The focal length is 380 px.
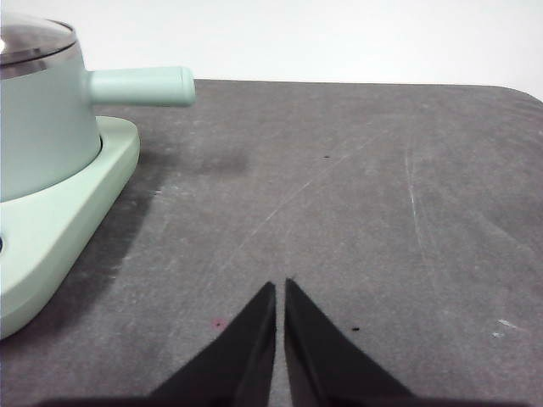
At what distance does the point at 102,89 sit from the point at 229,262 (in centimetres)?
16.5

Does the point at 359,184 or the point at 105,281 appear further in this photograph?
the point at 359,184

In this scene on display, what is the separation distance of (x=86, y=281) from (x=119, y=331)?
0.056 metres

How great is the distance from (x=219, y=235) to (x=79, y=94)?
15.1 centimetres

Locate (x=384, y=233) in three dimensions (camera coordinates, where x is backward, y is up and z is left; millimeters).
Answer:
(-334, -27, -93)

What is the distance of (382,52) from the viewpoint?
662 mm

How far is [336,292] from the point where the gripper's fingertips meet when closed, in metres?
0.162

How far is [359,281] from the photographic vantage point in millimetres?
286

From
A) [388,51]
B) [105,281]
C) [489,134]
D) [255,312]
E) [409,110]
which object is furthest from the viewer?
[388,51]

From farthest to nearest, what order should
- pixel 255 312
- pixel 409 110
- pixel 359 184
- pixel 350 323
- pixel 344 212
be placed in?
1. pixel 409 110
2. pixel 359 184
3. pixel 344 212
4. pixel 350 323
5. pixel 255 312

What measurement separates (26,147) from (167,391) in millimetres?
251

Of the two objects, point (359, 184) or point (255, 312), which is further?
point (359, 184)

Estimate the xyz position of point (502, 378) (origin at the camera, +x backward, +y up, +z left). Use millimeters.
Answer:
(-225, -104, -132)

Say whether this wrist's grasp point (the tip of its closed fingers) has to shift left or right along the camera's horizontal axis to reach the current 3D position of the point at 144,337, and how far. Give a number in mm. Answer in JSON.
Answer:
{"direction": "left", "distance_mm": 85}

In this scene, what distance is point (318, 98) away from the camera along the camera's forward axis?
621 mm

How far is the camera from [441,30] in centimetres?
64.0

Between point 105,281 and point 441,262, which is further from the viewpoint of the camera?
point 441,262

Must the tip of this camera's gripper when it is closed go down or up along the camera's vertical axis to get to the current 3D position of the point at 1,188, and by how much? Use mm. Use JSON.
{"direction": "up", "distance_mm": 39}

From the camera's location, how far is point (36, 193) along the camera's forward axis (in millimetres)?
270

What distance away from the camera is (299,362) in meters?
0.094

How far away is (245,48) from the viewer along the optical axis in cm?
66.3

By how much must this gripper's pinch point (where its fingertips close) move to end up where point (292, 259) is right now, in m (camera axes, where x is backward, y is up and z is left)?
(-0.181, -0.016, -0.010)

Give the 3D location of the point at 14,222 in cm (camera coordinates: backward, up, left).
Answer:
(-24.3, -1.3, 16.7)

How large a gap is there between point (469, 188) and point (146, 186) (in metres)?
0.333

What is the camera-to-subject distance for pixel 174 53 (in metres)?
0.669

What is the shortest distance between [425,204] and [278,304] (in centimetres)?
19.2

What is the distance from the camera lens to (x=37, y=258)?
21.9 centimetres
